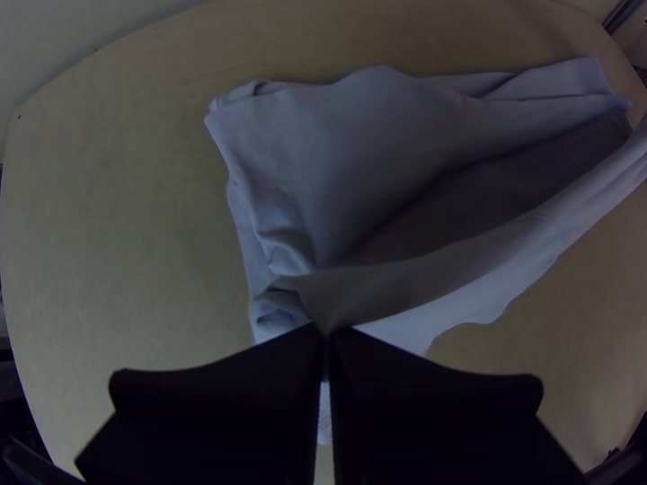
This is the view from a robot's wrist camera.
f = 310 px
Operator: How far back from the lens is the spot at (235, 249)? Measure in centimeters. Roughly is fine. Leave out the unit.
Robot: 22
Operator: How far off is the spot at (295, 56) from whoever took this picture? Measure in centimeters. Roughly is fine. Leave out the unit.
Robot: 27
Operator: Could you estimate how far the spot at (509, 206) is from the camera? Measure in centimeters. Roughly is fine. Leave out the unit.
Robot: 23
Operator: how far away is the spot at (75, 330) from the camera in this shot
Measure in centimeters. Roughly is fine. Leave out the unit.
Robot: 20
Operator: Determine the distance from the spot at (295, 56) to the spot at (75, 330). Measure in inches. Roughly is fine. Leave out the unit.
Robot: 13
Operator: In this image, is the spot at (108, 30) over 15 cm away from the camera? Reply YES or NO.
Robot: YES
